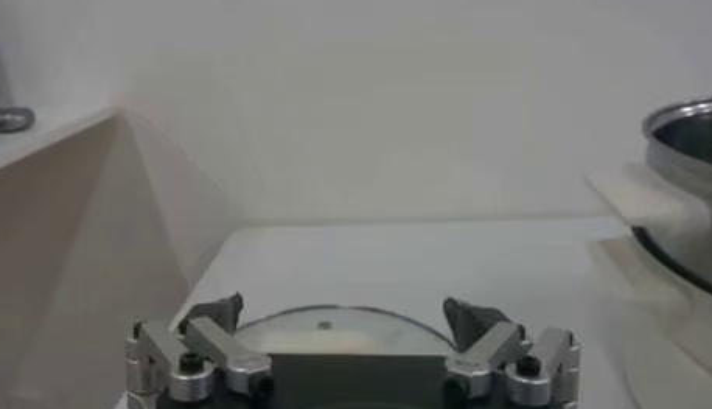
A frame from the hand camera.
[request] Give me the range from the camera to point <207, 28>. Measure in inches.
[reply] 27.9
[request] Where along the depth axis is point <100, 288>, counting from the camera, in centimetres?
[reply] 88.9
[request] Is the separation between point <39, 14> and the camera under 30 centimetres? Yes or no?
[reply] no
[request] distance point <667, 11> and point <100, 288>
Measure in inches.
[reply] 38.0
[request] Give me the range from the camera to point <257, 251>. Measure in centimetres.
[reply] 71.6
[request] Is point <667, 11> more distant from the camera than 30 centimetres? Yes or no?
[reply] yes
